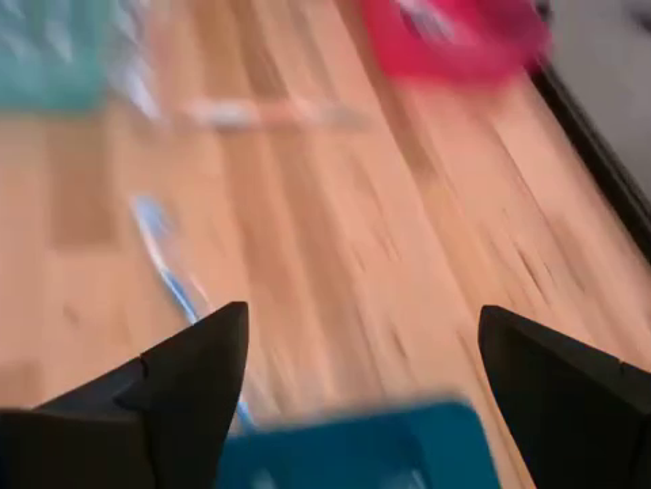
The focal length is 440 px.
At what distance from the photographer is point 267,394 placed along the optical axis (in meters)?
0.301

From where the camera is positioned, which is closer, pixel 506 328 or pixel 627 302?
pixel 506 328

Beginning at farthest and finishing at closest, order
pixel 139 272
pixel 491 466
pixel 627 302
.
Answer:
pixel 627 302, pixel 139 272, pixel 491 466

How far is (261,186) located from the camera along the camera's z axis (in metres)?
0.381

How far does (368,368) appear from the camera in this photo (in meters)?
0.327

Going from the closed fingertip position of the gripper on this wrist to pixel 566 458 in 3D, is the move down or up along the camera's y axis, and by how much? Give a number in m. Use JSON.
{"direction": "down", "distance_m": 0.018}

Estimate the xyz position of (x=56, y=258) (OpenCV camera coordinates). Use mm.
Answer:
(-190, 10, 308)

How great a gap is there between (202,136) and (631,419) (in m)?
0.382

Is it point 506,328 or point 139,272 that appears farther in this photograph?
point 139,272

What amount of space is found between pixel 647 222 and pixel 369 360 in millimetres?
347

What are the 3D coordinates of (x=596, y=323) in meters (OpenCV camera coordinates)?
(0.247, 0.072, 0.401)

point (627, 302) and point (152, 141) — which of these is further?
point (627, 302)

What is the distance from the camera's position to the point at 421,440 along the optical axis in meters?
0.282

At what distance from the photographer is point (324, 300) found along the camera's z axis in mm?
345

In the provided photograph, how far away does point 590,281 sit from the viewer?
1.388ft

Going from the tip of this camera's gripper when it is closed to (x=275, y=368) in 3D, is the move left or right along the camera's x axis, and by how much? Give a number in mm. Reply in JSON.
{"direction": "left", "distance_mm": 45}

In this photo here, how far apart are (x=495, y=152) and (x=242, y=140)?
27.1 centimetres

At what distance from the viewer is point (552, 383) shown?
78 millimetres

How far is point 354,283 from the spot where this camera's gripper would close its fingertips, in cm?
25.0

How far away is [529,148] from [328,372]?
1.150 ft

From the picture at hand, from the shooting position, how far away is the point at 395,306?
358 mm

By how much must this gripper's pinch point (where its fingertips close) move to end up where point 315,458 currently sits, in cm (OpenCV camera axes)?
(-1.7, 12.1, 17.8)

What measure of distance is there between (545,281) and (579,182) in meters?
0.151

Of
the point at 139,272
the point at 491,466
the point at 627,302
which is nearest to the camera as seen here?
the point at 491,466

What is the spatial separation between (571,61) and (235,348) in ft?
8.797

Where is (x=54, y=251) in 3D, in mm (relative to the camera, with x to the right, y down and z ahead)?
(-192, 5, 310)

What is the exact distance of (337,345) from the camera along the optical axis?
0.329m
